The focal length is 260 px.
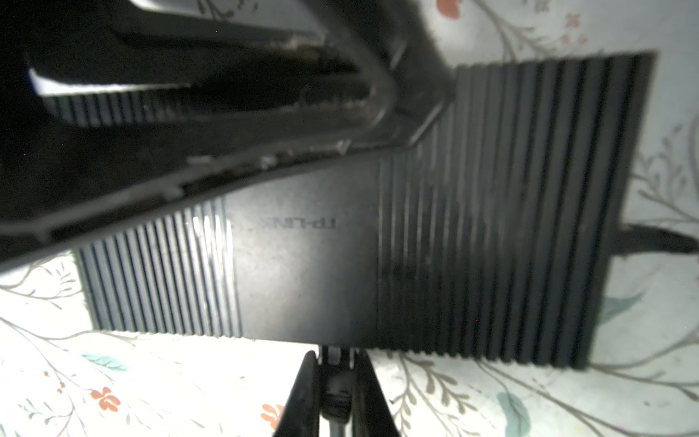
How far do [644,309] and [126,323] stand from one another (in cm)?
16.5

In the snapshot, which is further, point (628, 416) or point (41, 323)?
point (41, 323)

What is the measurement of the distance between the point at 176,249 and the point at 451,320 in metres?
0.077

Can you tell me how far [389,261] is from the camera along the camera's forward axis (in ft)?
0.214

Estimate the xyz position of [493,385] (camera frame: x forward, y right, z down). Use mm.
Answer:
(99, 53, 58)

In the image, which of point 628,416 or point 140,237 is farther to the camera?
point 628,416

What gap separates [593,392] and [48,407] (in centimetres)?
25.0

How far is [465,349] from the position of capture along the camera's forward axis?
0.067 metres

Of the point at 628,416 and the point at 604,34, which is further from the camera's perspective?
the point at 628,416

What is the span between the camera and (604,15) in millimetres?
70

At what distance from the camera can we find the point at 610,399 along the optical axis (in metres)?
0.096

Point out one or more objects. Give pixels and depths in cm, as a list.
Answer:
- switch (421, 251): 6.3 cm

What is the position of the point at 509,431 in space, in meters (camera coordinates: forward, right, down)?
(0.103, 0.061, 0.077)

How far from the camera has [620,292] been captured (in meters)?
0.087

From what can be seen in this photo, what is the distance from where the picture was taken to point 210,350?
0.360ft

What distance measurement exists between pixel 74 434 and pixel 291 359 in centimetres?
13.8

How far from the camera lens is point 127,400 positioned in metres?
0.123

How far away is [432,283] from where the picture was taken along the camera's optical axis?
0.064 m
